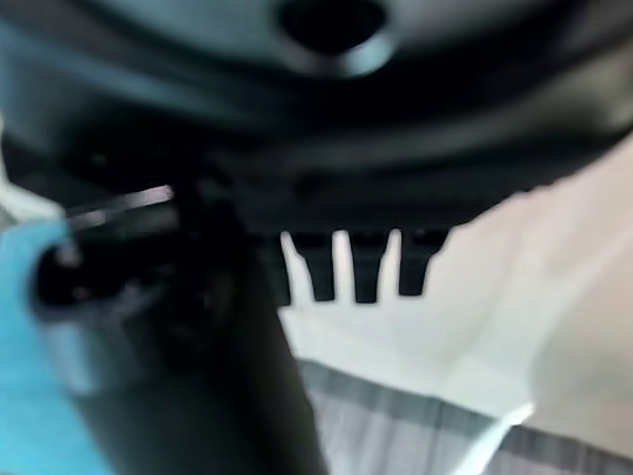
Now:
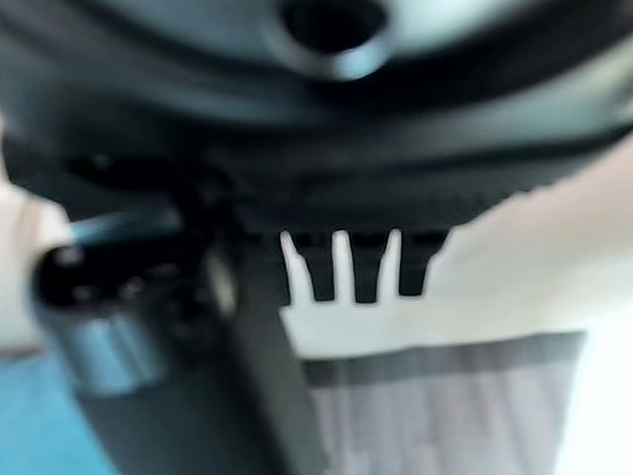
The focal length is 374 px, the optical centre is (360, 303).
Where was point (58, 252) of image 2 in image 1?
on the gripper
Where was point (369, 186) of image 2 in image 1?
on the gripper
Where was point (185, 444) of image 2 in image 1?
on the gripper
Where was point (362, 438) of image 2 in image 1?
hidden
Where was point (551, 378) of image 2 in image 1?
[459, 458]
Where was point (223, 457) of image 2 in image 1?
on the gripper
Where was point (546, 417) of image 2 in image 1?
out of view
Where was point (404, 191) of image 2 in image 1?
on the gripper
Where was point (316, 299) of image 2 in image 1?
on the gripper
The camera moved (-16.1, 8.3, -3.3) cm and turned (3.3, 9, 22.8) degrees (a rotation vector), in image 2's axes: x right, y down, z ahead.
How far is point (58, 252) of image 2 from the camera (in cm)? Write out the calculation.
Match in image 1: it moves with the camera, so can't triangulate
Estimated depth ≈ 6.2 cm
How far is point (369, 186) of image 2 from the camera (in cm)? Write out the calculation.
Match in image 1: it moves with the camera, so can't triangulate
Estimated depth ≈ 6.0 cm
